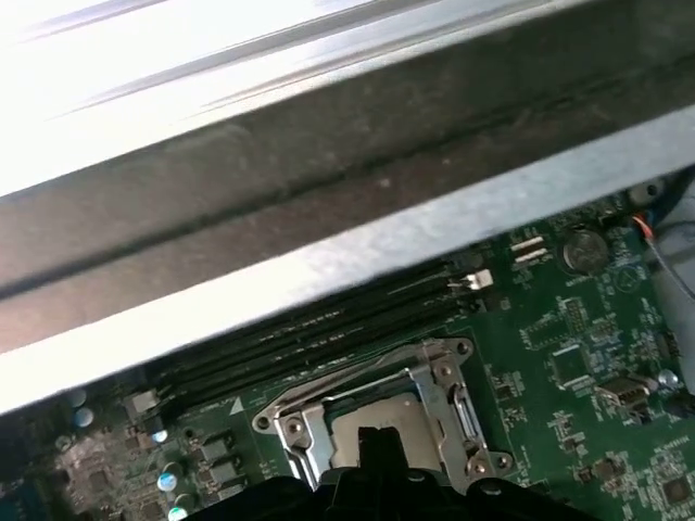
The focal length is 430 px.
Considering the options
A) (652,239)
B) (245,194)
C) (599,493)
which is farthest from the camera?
(599,493)

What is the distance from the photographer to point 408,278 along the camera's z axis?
0.19 m

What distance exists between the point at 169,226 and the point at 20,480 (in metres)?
0.21

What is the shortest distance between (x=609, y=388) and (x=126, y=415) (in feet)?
0.70

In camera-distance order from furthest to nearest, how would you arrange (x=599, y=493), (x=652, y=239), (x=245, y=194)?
(x=599, y=493)
(x=652, y=239)
(x=245, y=194)

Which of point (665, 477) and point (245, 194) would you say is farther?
point (665, 477)

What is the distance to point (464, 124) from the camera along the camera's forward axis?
0.132 ft

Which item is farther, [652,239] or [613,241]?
[613,241]

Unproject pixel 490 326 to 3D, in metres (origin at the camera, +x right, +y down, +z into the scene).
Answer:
(0.065, 0.027, 0.194)

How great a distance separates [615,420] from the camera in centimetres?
19.9

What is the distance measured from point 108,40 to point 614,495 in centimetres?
32.2

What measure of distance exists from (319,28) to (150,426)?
195 millimetres

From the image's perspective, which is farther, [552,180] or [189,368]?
[189,368]

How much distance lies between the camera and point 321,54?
20.9 centimetres

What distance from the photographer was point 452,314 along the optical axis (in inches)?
7.48

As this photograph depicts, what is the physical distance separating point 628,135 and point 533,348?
6.75 inches

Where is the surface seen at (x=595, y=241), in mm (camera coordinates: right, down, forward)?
(111, -11, 191)

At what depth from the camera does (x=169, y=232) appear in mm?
39

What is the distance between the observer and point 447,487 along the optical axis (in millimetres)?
106

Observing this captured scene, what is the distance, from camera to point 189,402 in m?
0.18

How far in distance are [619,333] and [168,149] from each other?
21.9 centimetres

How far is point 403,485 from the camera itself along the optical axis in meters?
0.10

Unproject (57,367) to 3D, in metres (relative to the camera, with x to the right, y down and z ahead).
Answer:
(-0.027, 0.009, 0.040)
